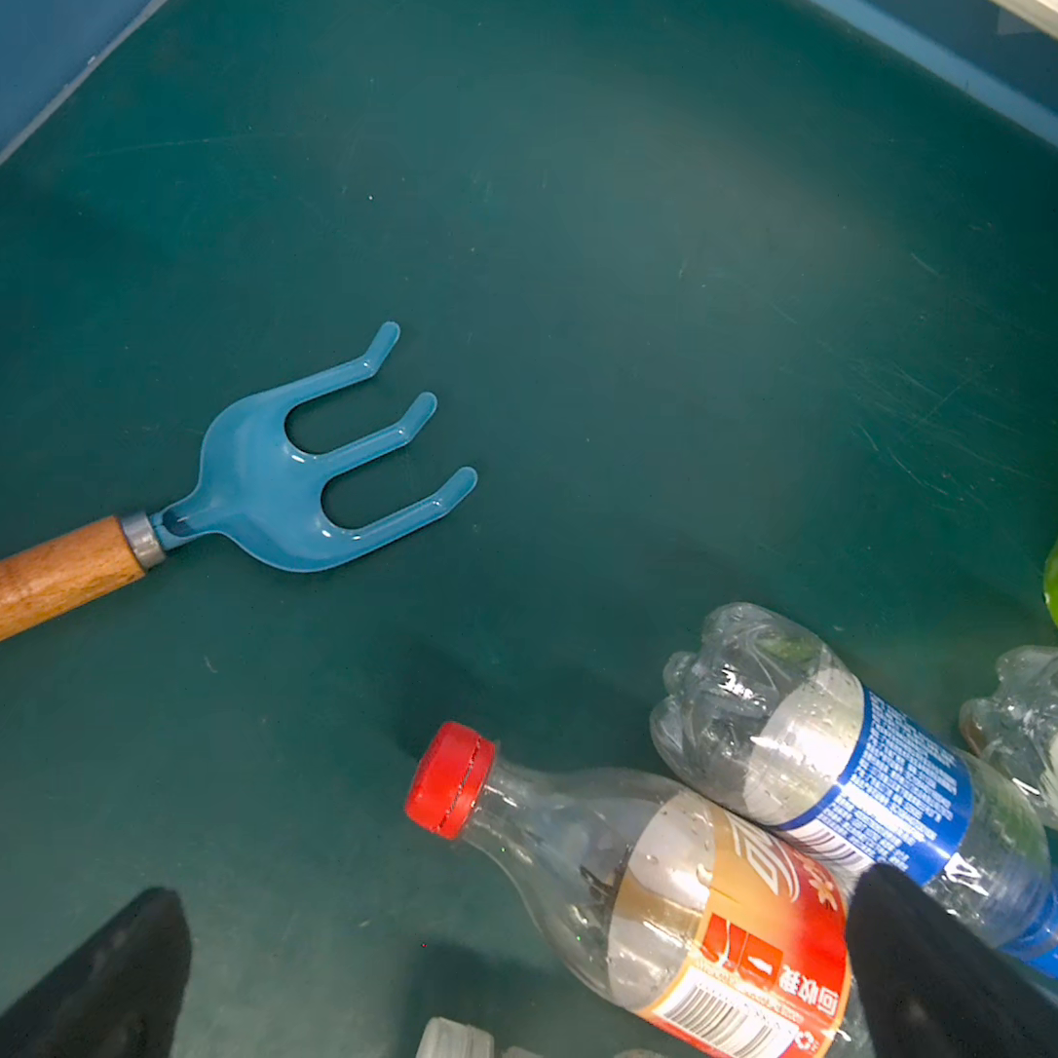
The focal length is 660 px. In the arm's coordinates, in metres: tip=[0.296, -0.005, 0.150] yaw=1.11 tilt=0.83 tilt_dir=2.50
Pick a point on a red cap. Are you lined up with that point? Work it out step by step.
Red cap: at (451, 780)
Going straight down, the gripper lands at: (432, 839)
Gap right in the picture ≈ 0.005 m
Gap up in the picture ≈ 0.016 m
Picture right, in the arm's axes = (cos(yaw), sin(yaw)) = (cos(1.11), sin(1.11)) = (0.445, 0.896)
Picture up, in the arm's axes = (-sin(yaw), cos(yaw)) = (-0.896, 0.445)
Move = gap right * picture right + gap up * picture up = 0.005 * (0.445, 0.896) + 0.016 * (-0.896, 0.445) = (-0.012, 0.012) m
New position = tip + move = (0.296, -0.005) + (-0.012, 0.012) = (0.284, 0.007) m
Distance to move = sqrt((-0.012)^2 + 0.012^2) = 0.017 m
Lined up (within 0.02 m)? 0.017 < 0.02, so yes
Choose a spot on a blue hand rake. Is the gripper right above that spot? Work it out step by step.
Blue hand rake: at (294, 486)
Going straight down, the gripper lands at: (432, 839)
Gap right in the picture ≈ -0.052 m
Gap up in the picture ≈ 0.109 m
Picture right, in the arm's axes = (cos(yaw), sin(yaw)) = (cos(1.11), sin(1.11)) = (0.445, 0.896)
Picture up, in the arm's axes = (-sin(yaw), cos(yaw)) = (-0.896, 0.445)
Move = gap right * picture right + gap up * picture up = -0.052 * (0.445, 0.896) + 0.109 * (-0.896, 0.445) = (-0.121, 0.002) m
New position = tip + move = (0.296, -0.005) + (-0.121, 0.002) = (0.175, -0.003) m
Distance to move = sqrt((-0.121)^2 + 0.002^2) = 0.121 m
Lined up (within 0.02 m)? 0.121 >= 0.02, so no
